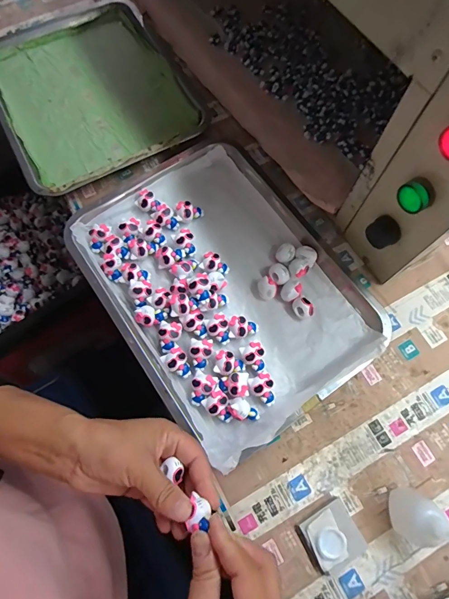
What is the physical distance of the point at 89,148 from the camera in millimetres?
511

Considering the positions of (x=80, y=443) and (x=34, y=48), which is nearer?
(x=80, y=443)

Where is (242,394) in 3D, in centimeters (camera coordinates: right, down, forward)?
(1.9, 10.0, 38.1)

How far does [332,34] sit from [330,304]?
1.347 feet

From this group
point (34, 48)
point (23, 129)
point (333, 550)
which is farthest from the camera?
point (34, 48)

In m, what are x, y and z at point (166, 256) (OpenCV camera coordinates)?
(-0.068, -0.051, 0.423)

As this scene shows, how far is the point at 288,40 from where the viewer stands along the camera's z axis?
1.797 ft

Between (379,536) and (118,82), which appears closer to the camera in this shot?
(379,536)

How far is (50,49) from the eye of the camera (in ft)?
1.876

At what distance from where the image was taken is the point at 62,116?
1.726 feet

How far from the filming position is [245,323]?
15.79 inches

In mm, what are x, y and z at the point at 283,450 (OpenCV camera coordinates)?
(63, 160, 384)

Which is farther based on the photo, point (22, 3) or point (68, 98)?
point (22, 3)

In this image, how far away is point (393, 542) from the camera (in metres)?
0.362

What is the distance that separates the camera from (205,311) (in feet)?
1.357

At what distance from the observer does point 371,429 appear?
0.392 meters

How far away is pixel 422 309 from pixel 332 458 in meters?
0.206

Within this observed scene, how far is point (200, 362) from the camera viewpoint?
39.5 cm

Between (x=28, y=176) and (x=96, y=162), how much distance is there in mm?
88

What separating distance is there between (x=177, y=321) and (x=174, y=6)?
52.7 cm

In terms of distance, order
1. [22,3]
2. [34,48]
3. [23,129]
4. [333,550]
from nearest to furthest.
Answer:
[333,550], [23,129], [34,48], [22,3]

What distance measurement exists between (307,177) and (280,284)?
155mm

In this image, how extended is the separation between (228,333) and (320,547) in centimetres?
22.5
